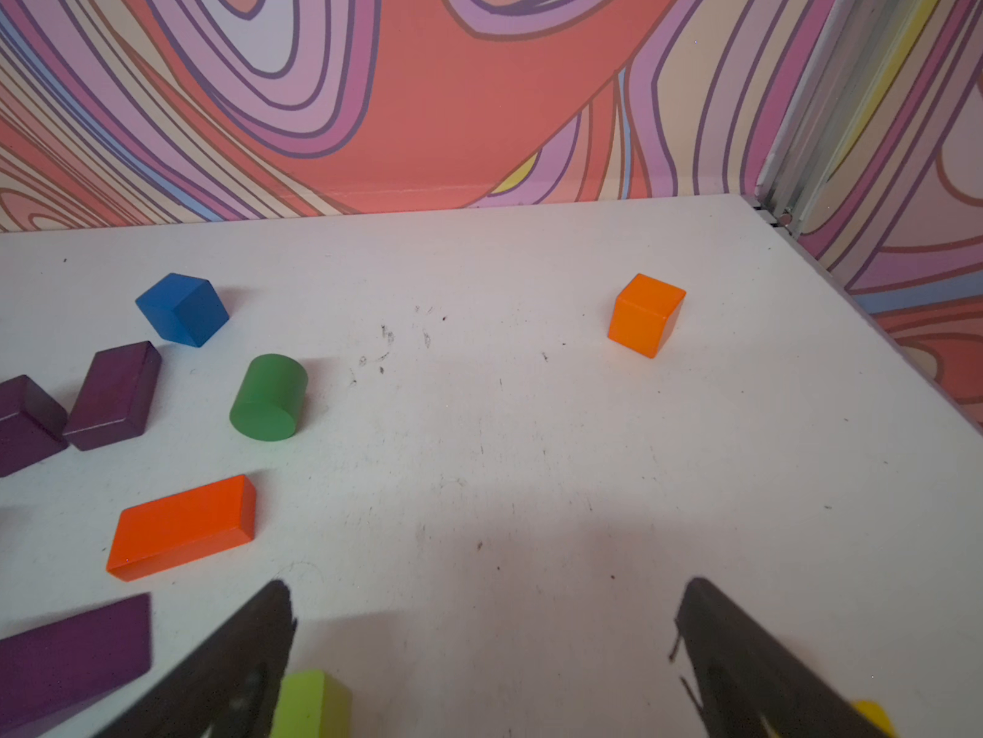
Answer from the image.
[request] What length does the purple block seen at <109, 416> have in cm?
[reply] 6.1
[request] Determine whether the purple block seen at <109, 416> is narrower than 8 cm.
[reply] yes
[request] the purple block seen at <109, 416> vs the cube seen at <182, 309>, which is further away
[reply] cube
